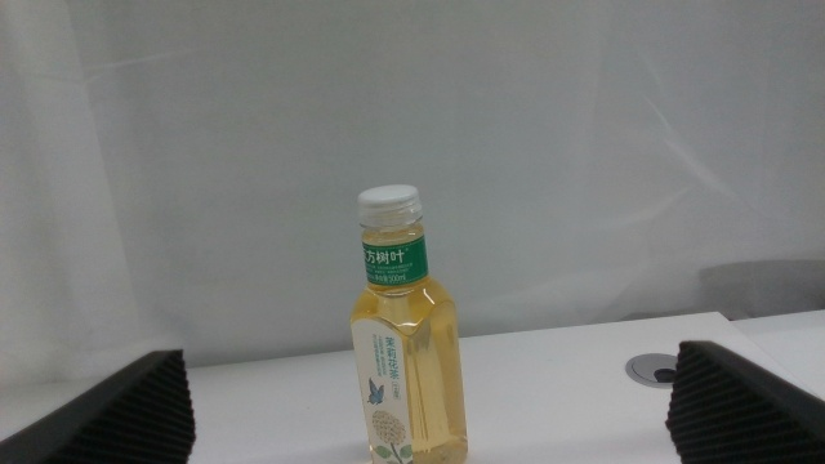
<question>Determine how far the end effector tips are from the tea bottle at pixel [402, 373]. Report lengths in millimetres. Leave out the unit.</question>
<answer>248</answer>
